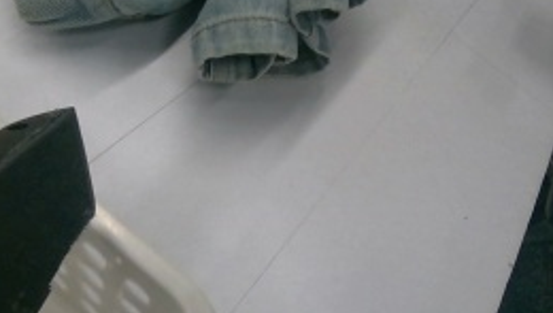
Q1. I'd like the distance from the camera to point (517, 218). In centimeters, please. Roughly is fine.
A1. Depth: 28 cm.

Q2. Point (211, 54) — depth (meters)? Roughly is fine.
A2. The depth is 0.21 m.

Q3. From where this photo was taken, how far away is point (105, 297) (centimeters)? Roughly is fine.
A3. Roughly 14 cm from the viewpoint.

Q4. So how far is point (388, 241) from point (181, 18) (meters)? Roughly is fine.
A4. Looks like 0.18 m.

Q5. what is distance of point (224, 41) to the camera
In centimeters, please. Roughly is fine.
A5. I'd estimate 21 cm.

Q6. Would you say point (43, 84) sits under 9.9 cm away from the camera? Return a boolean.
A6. false

